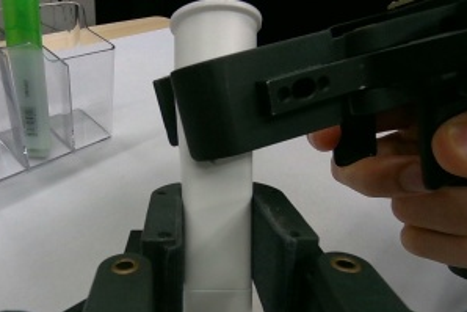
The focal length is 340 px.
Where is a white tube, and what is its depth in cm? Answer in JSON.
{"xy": [215, 25], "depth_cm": 8.4}
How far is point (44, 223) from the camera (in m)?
0.24
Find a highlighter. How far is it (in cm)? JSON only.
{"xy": [19, 35], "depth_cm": 24.3}
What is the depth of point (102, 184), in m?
0.28
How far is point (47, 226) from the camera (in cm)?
23.9
